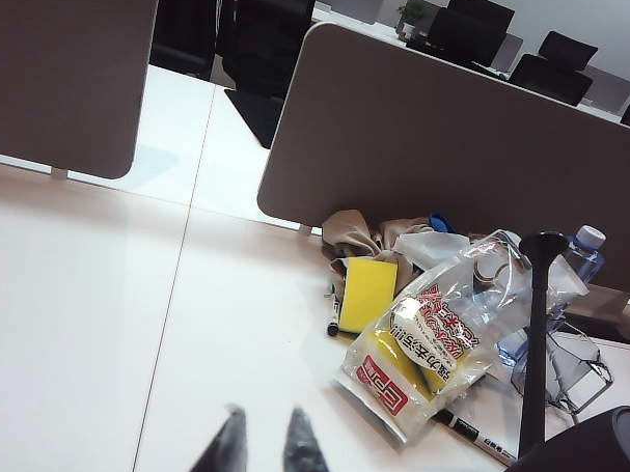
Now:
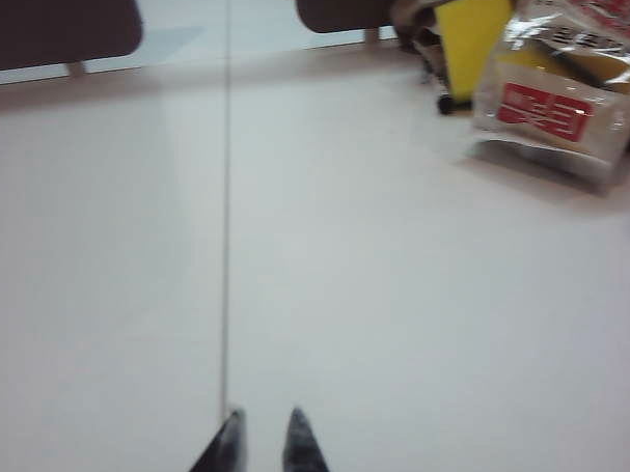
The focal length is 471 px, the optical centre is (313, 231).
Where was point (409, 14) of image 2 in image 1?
[334, 239]
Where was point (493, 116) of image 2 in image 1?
[354, 369]
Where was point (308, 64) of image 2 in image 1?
[250, 240]
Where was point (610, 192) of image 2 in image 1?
[404, 451]
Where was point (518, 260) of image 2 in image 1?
out of view
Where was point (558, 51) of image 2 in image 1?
[403, 350]
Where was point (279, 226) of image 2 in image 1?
[186, 415]
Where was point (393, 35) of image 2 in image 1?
[320, 238]
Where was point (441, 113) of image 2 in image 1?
[328, 335]
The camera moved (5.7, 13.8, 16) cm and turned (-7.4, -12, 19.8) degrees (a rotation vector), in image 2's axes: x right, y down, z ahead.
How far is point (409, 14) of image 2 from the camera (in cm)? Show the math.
Same point in image 1: (334, 239)
Lens distortion: small
With the camera's turn undone = (334, 239) rotated by (7.4, 12, -19.8) degrees = (425, 153)
Parallax in y = 153 - 14 = 139 px
Pixels from centre = 153 - 231 = -78 px
Depth = (focal length × move down - pixels from centre × move ahead) / parallax = (471 × 13.8 - (-78) × 16) / 139 = (6499.8 - (-1248)) / 139 = 7747.8 / 139 = 55.7 cm
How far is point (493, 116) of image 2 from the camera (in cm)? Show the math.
Same point in image 1: (354, 369)
Lens distortion: small
With the camera's turn undone = (354, 369) rotated by (7.4, 12, -19.8) degrees = (488, 272)
Parallax in y = 272 - 116 = 156 px
Pixels from centre = 272 - 231 = 41 px
Depth = (focal length × move down - pixels from centre × move ahead) / parallax = (471 × 13.8 - 41 × 16) / 156 = (6499.8 - 656) / 156 = 5843.8 / 156 = 37.5 cm
